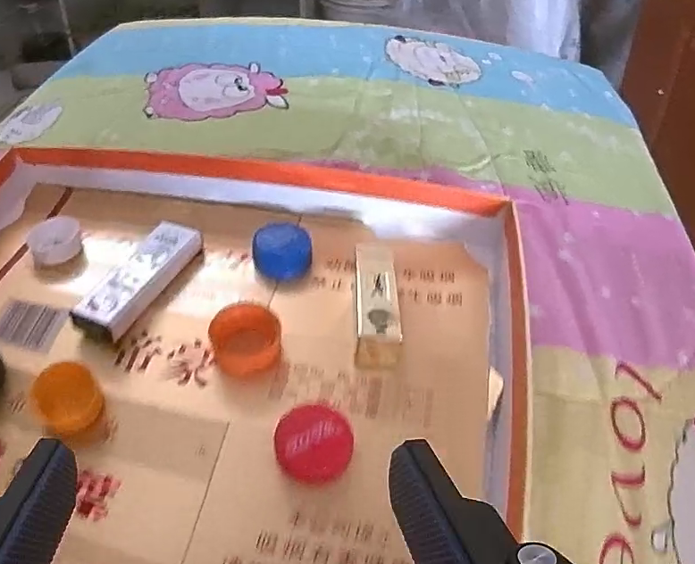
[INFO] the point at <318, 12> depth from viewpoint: 163 cm.
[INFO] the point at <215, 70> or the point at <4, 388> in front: The point at <4, 388>.
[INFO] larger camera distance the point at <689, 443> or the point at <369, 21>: The point at <369, 21>.
